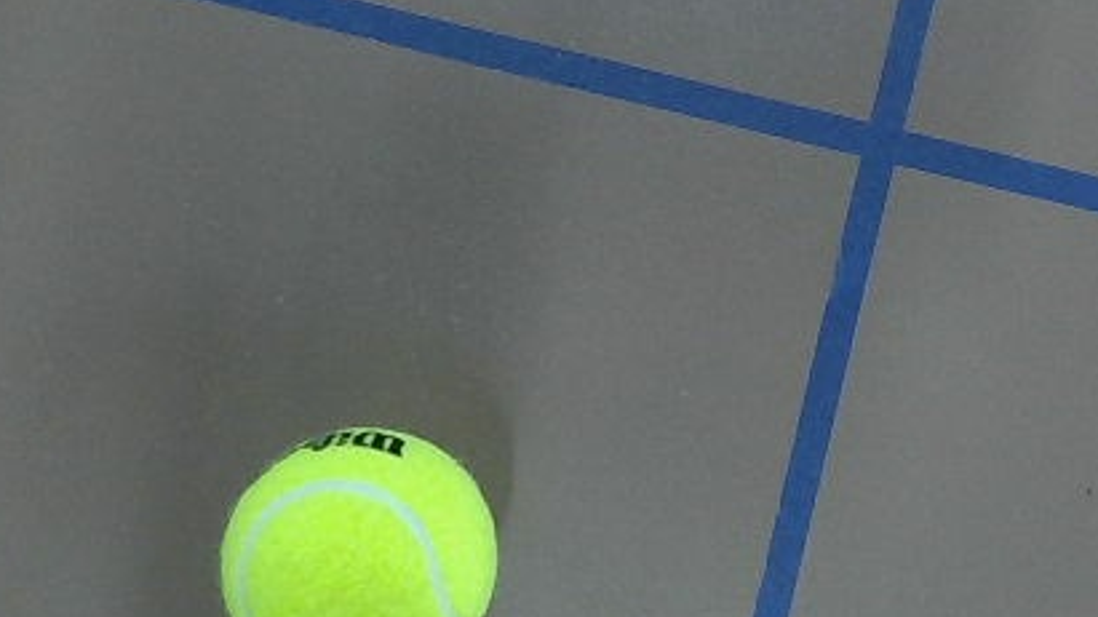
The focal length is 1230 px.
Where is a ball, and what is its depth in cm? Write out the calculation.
Pixel: (356, 551)
Edges: (223, 563), (495, 563)
Size in the image = 495 - 223 = 272 px
True size ≈ 6.6 cm
Distance from the camera = focal length * true size / size in the image = 1230 * 6.6 / 272 = 29.8 cm
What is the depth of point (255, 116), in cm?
35.3
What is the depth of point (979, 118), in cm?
35.8
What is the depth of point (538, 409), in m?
0.355
